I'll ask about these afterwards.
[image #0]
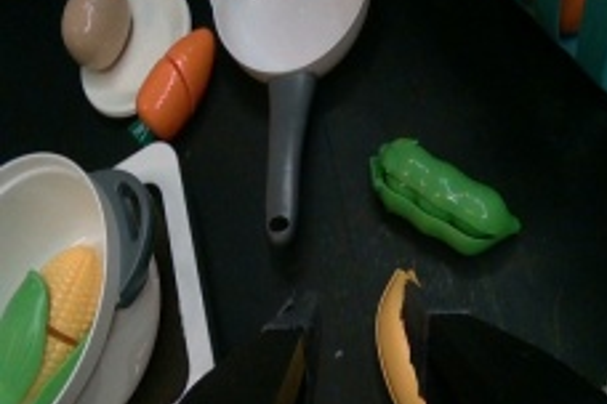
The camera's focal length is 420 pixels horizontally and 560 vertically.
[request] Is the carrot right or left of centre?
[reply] left
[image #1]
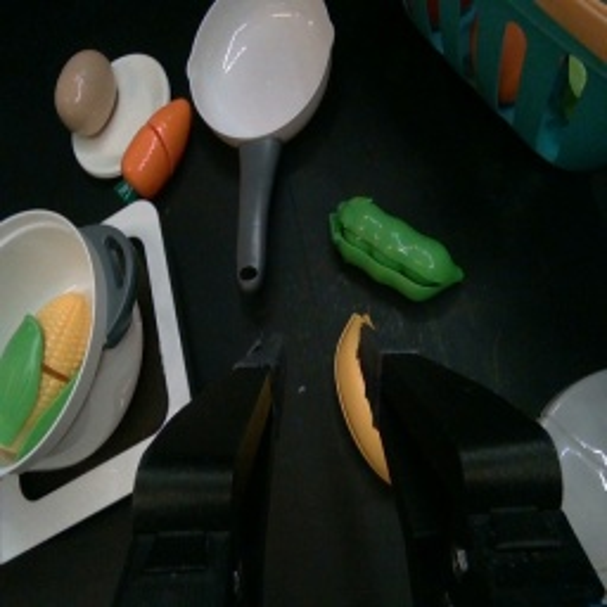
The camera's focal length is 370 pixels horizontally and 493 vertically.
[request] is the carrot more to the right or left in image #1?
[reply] left
